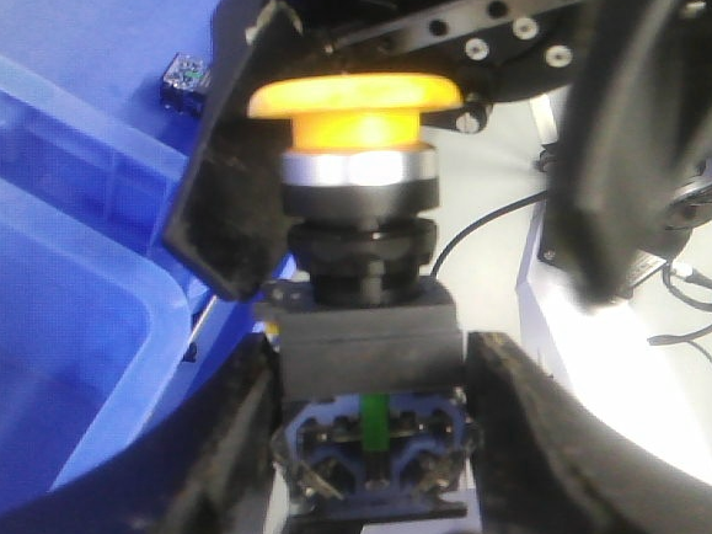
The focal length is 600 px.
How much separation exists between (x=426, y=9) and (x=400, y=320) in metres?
0.081

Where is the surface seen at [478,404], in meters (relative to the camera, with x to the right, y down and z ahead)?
(0.022, 0.025, 0.111)

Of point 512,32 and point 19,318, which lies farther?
point 19,318

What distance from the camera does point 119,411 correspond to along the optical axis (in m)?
0.217

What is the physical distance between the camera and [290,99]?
99mm

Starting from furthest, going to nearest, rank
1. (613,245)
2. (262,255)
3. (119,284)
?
1. (119,284)
2. (262,255)
3. (613,245)

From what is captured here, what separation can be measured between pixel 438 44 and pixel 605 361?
463 millimetres

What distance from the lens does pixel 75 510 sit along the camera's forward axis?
6.6 cm

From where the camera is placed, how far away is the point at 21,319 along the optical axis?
30.7 centimetres

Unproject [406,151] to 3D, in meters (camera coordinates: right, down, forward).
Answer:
(0.009, -0.020, 0.103)

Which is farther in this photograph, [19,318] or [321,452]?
[19,318]

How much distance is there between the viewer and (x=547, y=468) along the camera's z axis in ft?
0.261

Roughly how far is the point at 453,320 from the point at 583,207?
4.4 cm

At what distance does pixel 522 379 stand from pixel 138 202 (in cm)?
25.2

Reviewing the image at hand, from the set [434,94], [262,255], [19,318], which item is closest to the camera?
[434,94]

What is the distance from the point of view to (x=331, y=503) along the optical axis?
0.368 ft

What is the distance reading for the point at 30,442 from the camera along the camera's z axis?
1.134 ft

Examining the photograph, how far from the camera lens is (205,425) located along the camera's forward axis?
0.086 meters

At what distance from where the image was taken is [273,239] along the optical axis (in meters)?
0.129

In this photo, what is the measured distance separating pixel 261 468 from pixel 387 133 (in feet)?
0.201

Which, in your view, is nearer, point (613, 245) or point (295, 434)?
point (613, 245)

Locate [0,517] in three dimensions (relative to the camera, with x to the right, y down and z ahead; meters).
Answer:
(-0.038, 0.026, 0.066)
